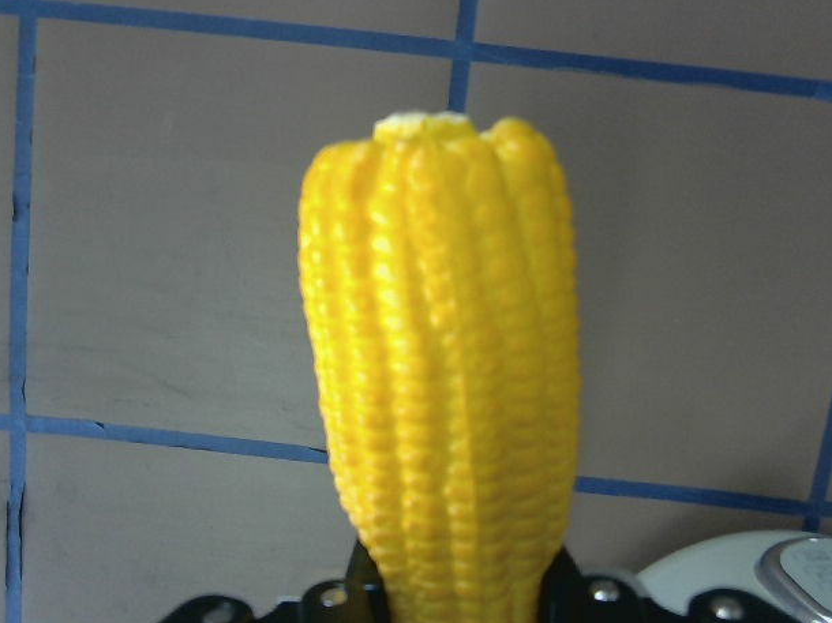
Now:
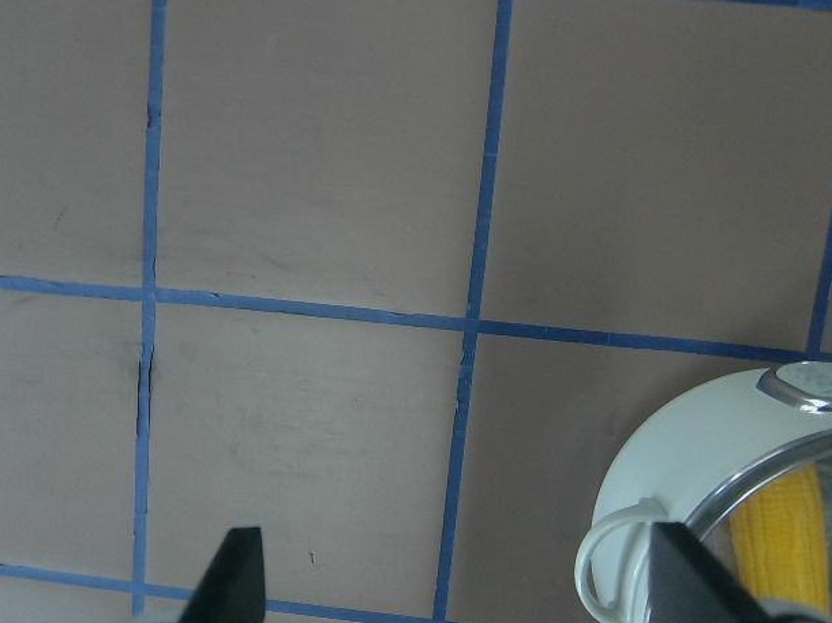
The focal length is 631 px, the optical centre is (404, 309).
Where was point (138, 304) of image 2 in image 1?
[4, 434]
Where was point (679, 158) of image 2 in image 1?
[665, 274]
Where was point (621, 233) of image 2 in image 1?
[593, 361]
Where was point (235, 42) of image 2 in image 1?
[121, 120]
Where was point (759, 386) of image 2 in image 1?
[758, 571]
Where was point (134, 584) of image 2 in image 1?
out of view
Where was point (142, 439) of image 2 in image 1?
[13, 593]
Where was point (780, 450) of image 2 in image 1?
out of view
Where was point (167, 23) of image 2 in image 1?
[35, 94]
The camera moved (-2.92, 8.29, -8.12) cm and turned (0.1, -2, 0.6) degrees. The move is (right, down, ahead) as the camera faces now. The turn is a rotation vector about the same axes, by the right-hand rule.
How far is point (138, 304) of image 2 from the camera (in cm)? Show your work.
In image 1: (4, 434)
Lens distortion: small
With the camera's turn undone = (4, 434) rotated by (-0.1, 2, -0.6) degrees = (35, 436)
Parallax in y = 436 - 304 = 132 px
Pixels from centre = 436 - 309 = 127 px
Depth = (focal length * move down - pixels from centre * move ahead) / parallax = (631 * 8.29 - 127 * (-8.12)) / 132 = (5230.99 - (-1031.24)) / 132 = 6262.23 / 132 = 47.4 cm
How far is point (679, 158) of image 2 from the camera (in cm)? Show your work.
In image 1: (665, 274)
Lens distortion: small
With the camera's turn undone = (665, 274) rotated by (-0.1, 2, -0.6) degrees = (691, 272)
Parallax in y = 272 - 158 = 114 px
Pixels from centre = 272 - 309 = -37 px
Depth = (focal length * move down - pixels from centre * move ahead) / parallax = (631 * 8.29 - (-37) * (-8.12)) / 114 = (5230.99 - 300.44) / 114 = 4930.55 / 114 = 43.3 cm
